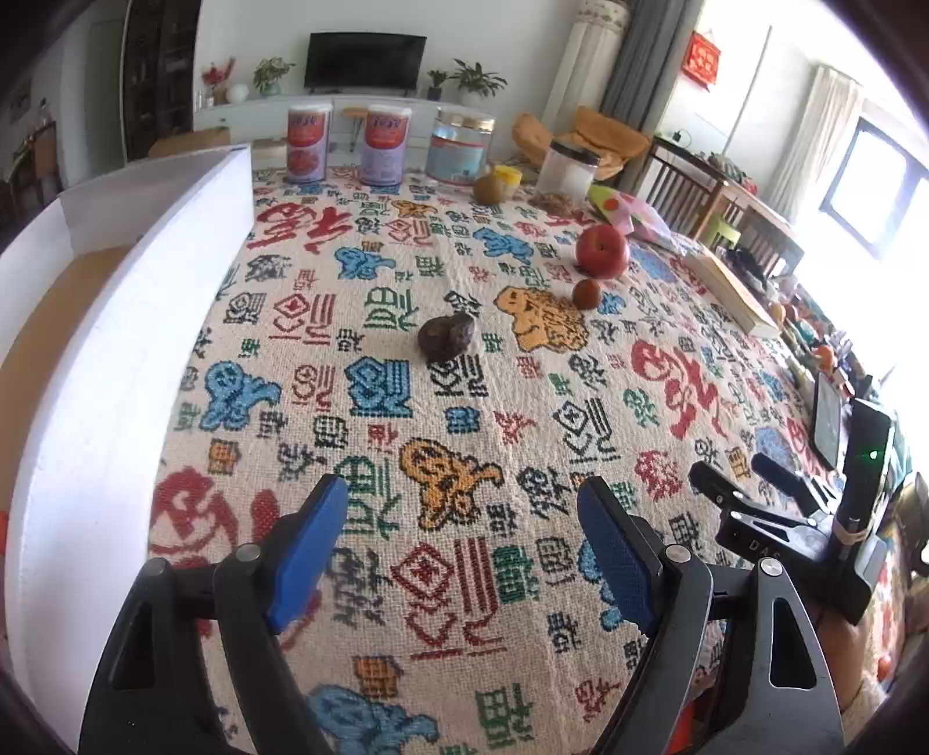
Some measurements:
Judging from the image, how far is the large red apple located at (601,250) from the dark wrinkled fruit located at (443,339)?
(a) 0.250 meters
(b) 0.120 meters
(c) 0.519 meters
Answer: a
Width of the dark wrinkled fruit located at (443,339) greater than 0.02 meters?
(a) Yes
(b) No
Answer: a
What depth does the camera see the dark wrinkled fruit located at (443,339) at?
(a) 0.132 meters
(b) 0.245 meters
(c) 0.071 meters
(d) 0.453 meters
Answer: b
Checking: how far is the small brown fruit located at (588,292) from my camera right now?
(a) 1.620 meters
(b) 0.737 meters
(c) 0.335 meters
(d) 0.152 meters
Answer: c
